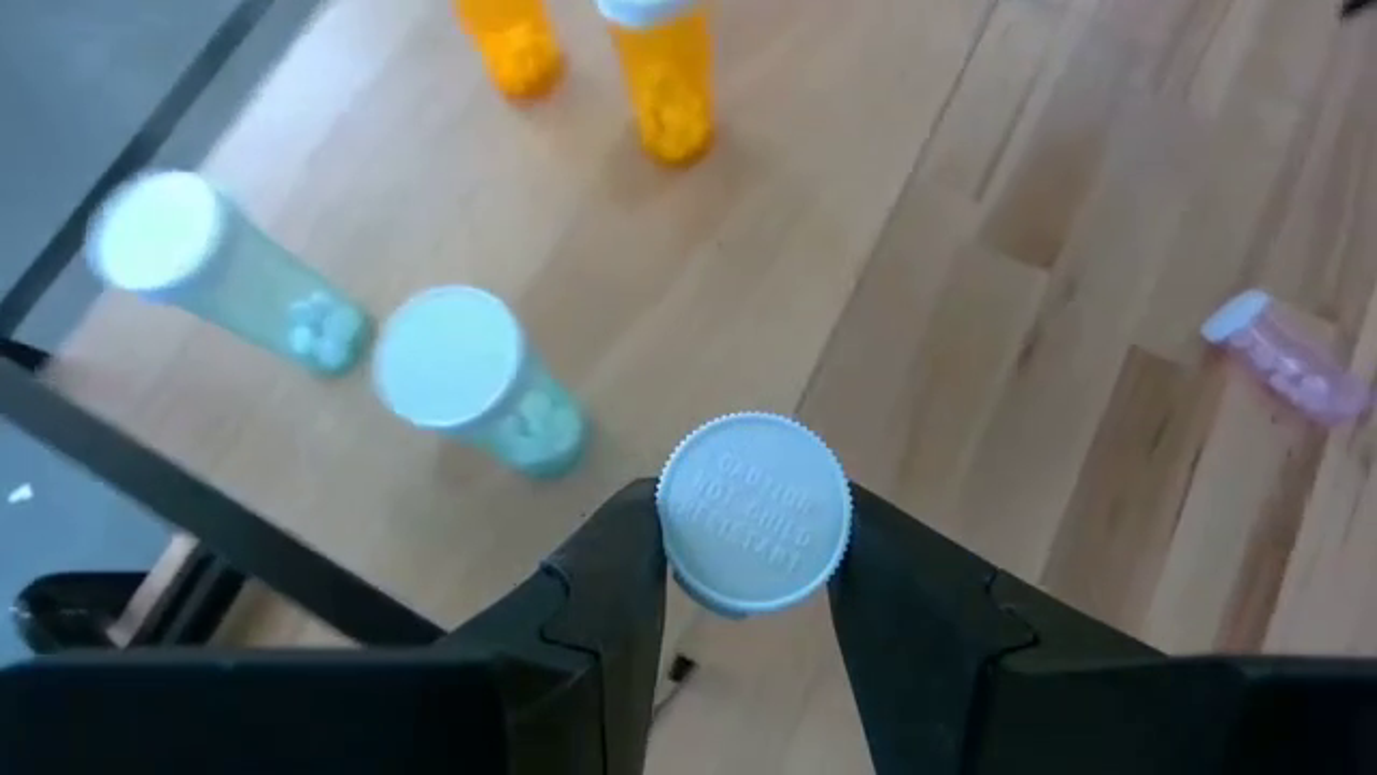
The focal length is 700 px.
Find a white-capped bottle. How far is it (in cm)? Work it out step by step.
Pixel: (751, 509)
Opposite edges: (738, 414), (773, 609)
Size in the image = √((773 − 738)² + (609 − 414)²) = 198 px
Actual size ≈ 2.6 cm
Distance from the camera = focal length × actual size / size in the image = 700 × 2.6 / 198 = 9.2 cm
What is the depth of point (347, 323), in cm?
18.5
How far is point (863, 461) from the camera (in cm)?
31.7
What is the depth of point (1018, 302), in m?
0.331
